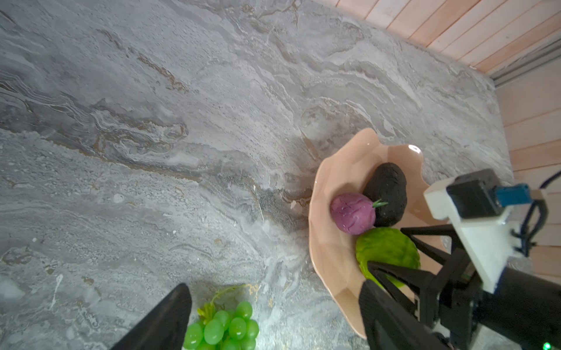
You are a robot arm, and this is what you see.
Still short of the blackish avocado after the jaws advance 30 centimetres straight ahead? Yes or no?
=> no
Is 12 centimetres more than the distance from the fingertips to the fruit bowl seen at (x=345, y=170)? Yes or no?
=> no
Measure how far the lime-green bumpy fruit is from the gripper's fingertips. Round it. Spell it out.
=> twenty-one centimetres
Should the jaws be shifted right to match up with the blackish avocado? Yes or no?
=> yes
